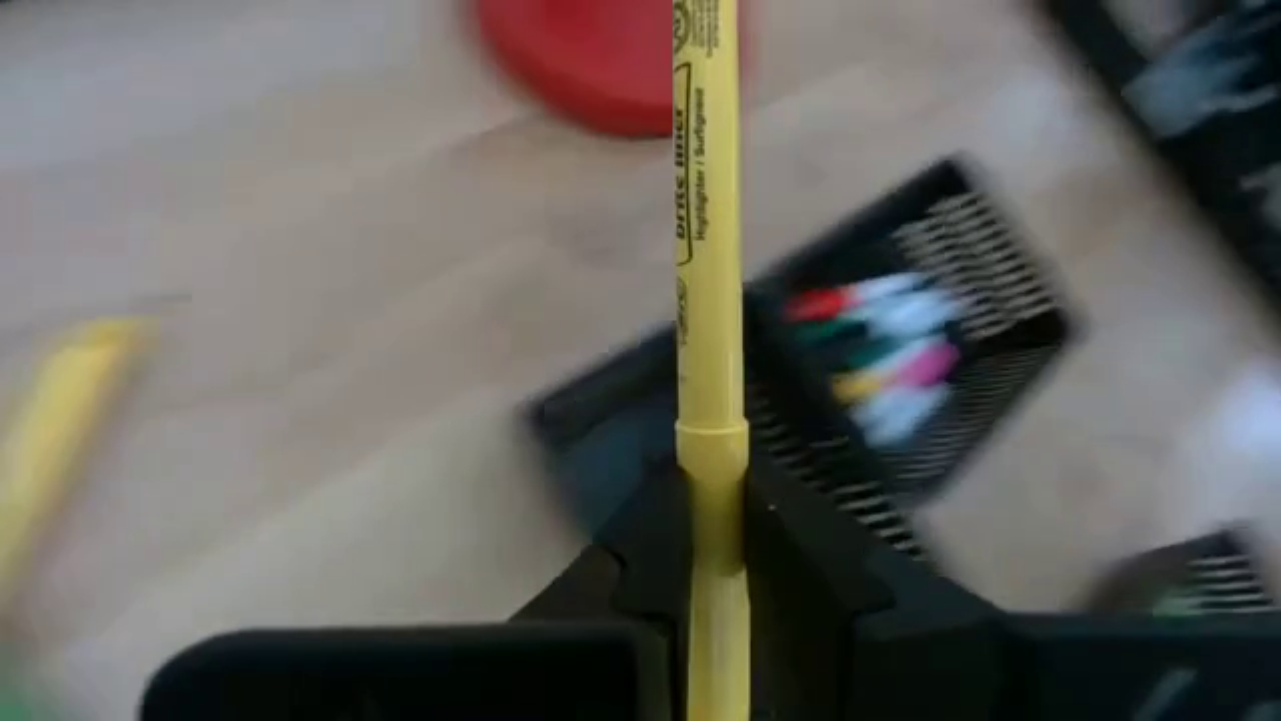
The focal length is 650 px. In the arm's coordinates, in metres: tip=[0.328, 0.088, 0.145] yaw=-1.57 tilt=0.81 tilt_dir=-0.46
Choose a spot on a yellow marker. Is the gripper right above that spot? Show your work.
Yellow marker: at (709, 301)
Spot straight below the gripper: (504, 550)
Offset right in the picture ≈ -0.012 m, after correcting for the viewing angle (in raw pixels, the point is right of the landing spot)
Offset up in the picture ≈ 0.020 m
Picture right, in the arm's axes = (cos(yaw), sin(yaw)) = (cos(-1.57), sin(-1.57)) = (0.001, -1.000)
Picture up, in the arm's axes = (-sin(yaw), cos(yaw)) = (1.000, 0.001)
Move = offset right × picture right + offset up × picture up = -0.012 × (0.001, -1.000) + 0.020 × (1.000, 0.001) = (0.020, 0.012) m
New position = tip + move = (0.328, 0.088) + (0.020, 0.012) = (0.348, 0.100) m
Length of the move = √(0.020² + 0.012²) = 0.023 m
Lined up (within 0.02 m)? 0.023 ≥ 0.02, so no
